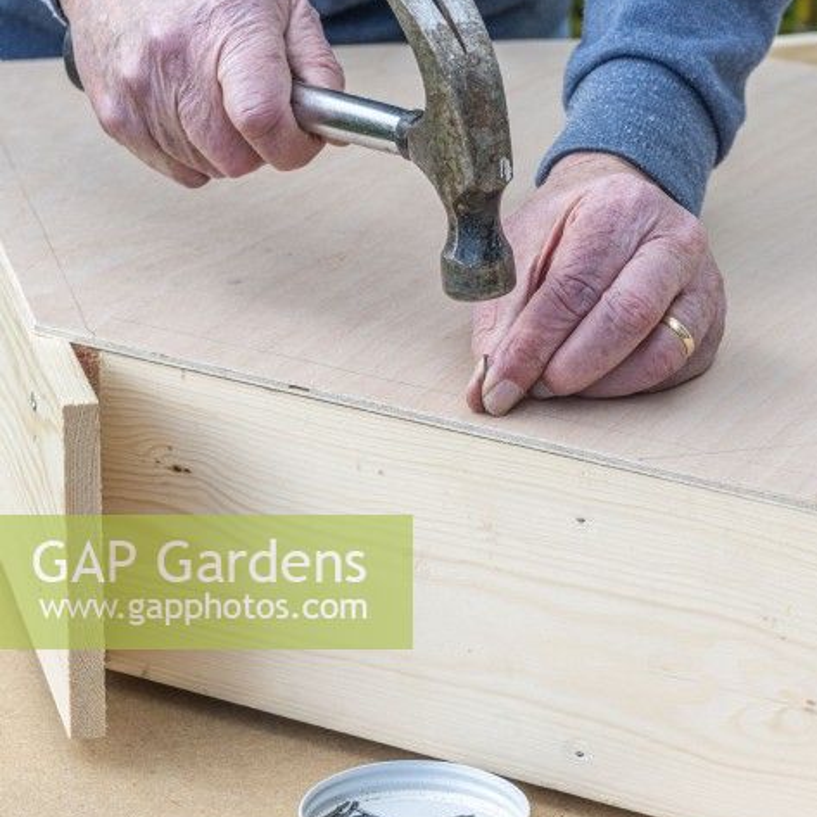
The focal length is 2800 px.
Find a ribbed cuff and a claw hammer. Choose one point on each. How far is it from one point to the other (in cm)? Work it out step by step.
Ribbed cuff: at (641, 126), depth ≈ 118.7 cm
Claw hammer: at (437, 128), depth ≈ 107.3 cm
Offset across the image ≈ 8.6 cm
Depth offset = 118.7 - 107.3 = 11.4 cm
Straight-line distance = √(offset across the image² + depth offset²) = √(8.6² + 11.4²) = 14.3 cm
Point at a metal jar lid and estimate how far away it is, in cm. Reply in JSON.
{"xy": [411, 812], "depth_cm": 104.3}
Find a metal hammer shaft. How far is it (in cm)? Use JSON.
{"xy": [327, 113], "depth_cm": 113.1}
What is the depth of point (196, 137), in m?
1.154
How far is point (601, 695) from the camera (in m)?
1.066
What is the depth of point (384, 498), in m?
1.083
